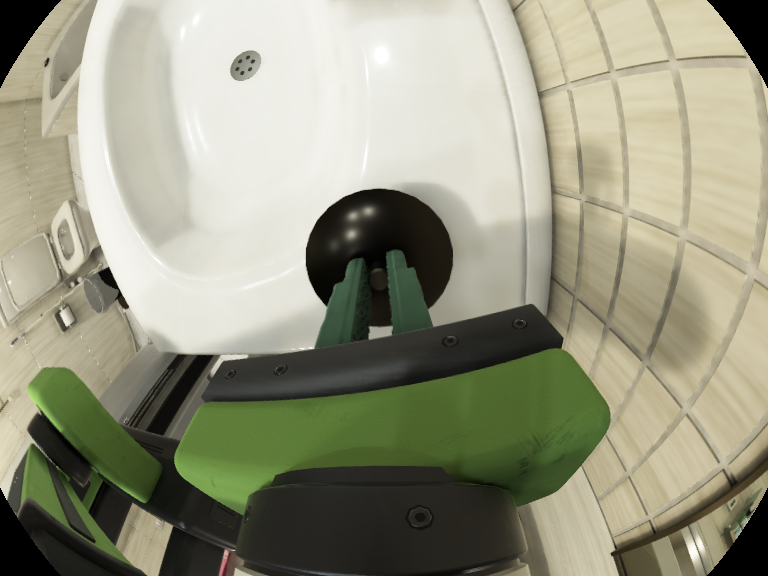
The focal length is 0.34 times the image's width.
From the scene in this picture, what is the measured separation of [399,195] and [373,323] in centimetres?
10.6

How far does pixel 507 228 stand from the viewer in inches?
9.24

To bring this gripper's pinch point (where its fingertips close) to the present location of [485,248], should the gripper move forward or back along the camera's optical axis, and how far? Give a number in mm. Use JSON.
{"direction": "forward", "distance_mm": 59}

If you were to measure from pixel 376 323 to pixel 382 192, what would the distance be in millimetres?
107

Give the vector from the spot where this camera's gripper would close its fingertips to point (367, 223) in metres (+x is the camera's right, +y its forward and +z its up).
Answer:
(-0.008, -0.010, 0.031)

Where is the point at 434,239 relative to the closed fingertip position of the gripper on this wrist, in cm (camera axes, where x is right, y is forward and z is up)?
(4.0, -0.2, 2.2)

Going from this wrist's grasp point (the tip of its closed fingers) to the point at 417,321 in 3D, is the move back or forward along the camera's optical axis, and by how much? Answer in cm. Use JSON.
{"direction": "back", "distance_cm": 8.7}

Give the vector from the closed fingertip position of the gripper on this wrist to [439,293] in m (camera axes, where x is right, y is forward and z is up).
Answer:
(0.049, 0.024, -0.017)

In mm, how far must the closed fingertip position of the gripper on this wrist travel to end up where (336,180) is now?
100

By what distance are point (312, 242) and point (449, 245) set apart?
103 millimetres

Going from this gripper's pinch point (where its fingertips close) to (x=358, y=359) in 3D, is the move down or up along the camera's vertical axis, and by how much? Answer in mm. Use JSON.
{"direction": "down", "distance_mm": 33}

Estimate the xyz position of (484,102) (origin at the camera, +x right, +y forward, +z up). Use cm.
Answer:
(9.0, 18.1, 16.7)

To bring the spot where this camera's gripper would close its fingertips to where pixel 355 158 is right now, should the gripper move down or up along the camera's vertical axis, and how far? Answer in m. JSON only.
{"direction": "up", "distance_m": 0.100}

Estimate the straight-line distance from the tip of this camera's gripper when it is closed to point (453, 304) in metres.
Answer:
0.12

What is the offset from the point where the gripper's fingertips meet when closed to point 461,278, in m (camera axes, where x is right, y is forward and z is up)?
(0.083, 0.073, -0.003)

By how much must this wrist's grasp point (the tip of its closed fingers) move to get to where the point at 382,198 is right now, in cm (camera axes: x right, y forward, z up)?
(0.3, -1.2, 4.9)

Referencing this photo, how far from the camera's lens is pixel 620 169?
0.11 meters

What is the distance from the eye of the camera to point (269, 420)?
0.177ft

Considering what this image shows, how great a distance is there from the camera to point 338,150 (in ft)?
0.74

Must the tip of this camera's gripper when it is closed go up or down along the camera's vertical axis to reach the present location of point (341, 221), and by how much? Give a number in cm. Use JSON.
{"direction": "up", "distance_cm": 3.3}
